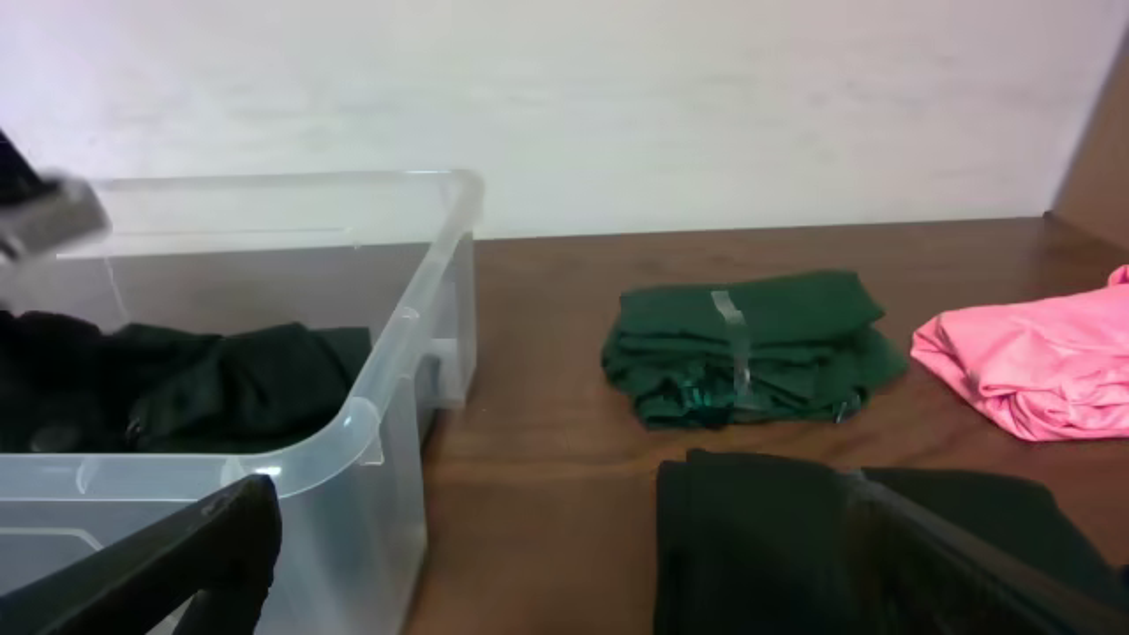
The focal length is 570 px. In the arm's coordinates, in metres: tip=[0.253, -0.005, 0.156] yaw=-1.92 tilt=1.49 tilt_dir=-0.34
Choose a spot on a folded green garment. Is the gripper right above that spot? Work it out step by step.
Folded green garment: pixel (750, 344)
Spot straight below the gripper: below the image
Offset right in the image ≈ 0.104 m
Offset up in the image ≈ 0.229 m
Image right, in the arm's axes = (cos(yaw), sin(yaw)) = (cos(-1.92), sin(-1.92)) = (-0.342, -0.940)
Image up, in the arm's axes = (-sin(yaw), cos(yaw)) = (0.940, -0.342)
Move = offset right * image right + offset up * image up = 0.104 * (-0.342, -0.940) + 0.229 * (0.940, -0.342) = (0.180, -0.176) m
Goal = tip + move = (0.253, -0.005) + (0.180, -0.176) = (0.433, -0.181) m
Distance to move = sqrt(0.180^2 + (-0.176)^2) = 0.252 m
Lined up (within 0.02 m)? 0.252 >= 0.02, so no
